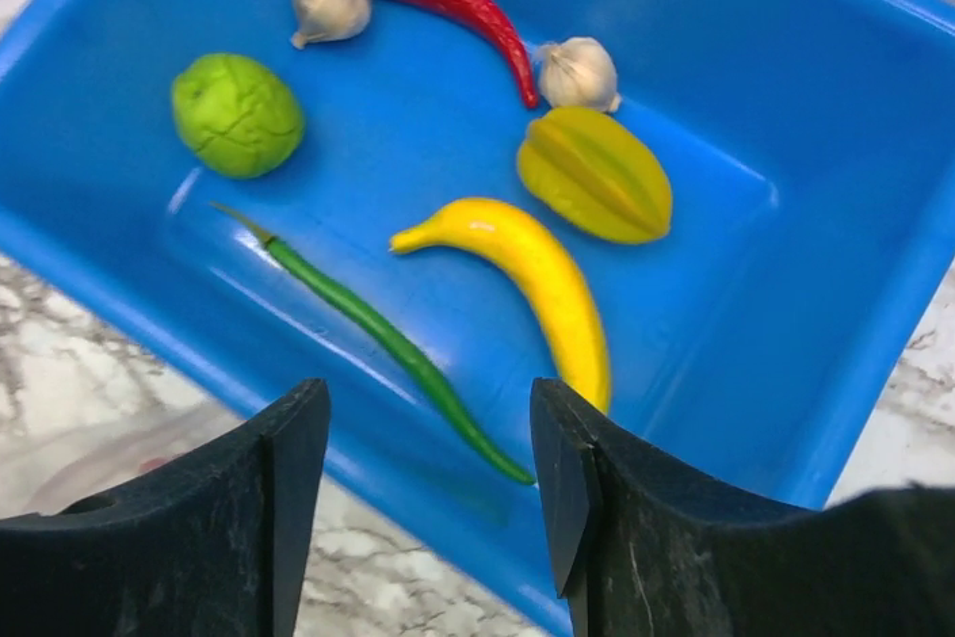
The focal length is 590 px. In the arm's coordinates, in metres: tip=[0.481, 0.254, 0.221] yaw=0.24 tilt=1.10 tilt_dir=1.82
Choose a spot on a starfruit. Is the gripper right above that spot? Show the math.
Starfruit: pixel (591, 170)
Where the gripper would land: (451, 421)
Offset right in the image: about 0.077 m
Offset up in the image: about 0.129 m
Image right, in the arm's axes = (cos(yaw), sin(yaw)) = (cos(0.24), sin(0.24)) = (0.971, 0.238)
Image up, in the arm's axes = (-sin(yaw), cos(yaw)) = (-0.238, 0.971)
Move = offset right * image right + offset up * image up = 0.077 * (0.971, 0.238) + 0.129 * (-0.238, 0.971) = (0.044, 0.144) m
New position = tip + move = (0.481, 0.254) + (0.044, 0.144) = (0.525, 0.398) m
Distance to move = sqrt(0.044^2 + 0.144^2) = 0.151 m
Lined up (within 0.02 m)? 0.151 >= 0.02, so no
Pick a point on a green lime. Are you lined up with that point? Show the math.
Green lime: pixel (240, 122)
Where the gripper would land: (451, 421)
Offset right in the image: about -0.111 m
Offset up in the image: about 0.157 m
Image right, in the arm's axes = (cos(yaw), sin(yaw)) = (cos(0.24), sin(0.24)) = (0.971, 0.238)
Image up, in the arm's axes = (-sin(yaw), cos(yaw)) = (-0.238, 0.971)
Move = offset right * image right + offset up * image up = -0.111 * (0.971, 0.238) + 0.157 * (-0.238, 0.971) = (-0.145, 0.126) m
New position = tip + move = (0.481, 0.254) + (-0.145, 0.126) = (0.336, 0.380) m
Distance to move = sqrt((-0.145)^2 + 0.126^2) = 0.192 m
Lined up (within 0.02 m)? 0.192 >= 0.02, so no
